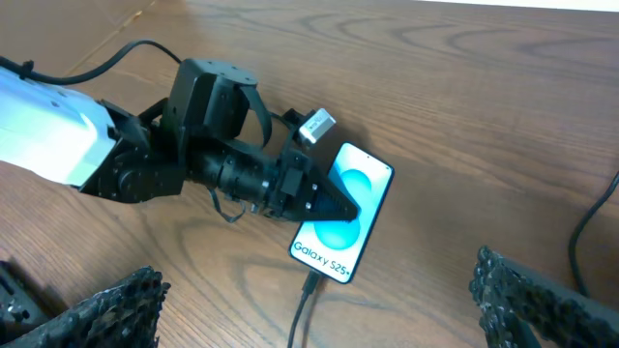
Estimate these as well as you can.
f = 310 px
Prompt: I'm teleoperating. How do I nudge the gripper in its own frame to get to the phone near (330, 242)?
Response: 24 mm right, 139 mm down, 208 mm forward.

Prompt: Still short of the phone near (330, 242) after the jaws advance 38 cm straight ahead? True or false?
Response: False.

